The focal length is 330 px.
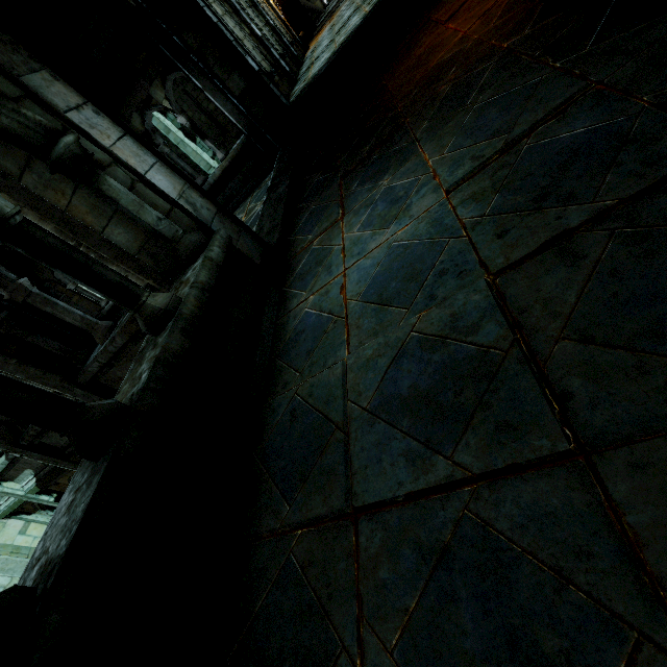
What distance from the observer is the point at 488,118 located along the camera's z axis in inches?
98.7

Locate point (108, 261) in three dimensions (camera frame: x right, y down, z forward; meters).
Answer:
(-2.40, -0.77, 3.57)

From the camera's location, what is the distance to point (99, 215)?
3.06 metres

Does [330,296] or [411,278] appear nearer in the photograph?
[411,278]

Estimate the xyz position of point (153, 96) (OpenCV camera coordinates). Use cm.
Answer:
(-405, -534, 751)

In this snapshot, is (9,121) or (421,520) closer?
(421,520)

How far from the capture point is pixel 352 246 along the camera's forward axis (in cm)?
304

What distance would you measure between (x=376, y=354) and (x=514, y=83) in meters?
2.34

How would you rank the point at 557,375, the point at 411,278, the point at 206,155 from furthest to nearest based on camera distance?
1. the point at 206,155
2. the point at 411,278
3. the point at 557,375

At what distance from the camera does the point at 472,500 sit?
4.13 ft

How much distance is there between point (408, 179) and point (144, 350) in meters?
2.65

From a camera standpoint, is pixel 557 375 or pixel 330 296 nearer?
pixel 557 375

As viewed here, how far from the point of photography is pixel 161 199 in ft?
10.1

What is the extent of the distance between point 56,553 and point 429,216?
2.86m

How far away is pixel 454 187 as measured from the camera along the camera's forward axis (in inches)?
93.8

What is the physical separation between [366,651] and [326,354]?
1577 mm

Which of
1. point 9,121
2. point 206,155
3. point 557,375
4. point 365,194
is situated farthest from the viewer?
point 206,155

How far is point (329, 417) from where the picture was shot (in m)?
2.01

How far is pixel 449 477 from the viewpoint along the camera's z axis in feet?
4.35

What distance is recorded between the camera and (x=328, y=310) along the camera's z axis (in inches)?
108

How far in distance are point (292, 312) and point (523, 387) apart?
2.24 m

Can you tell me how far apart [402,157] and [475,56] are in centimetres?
124

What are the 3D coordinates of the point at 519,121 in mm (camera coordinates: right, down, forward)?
(1238, -1411, 2219)
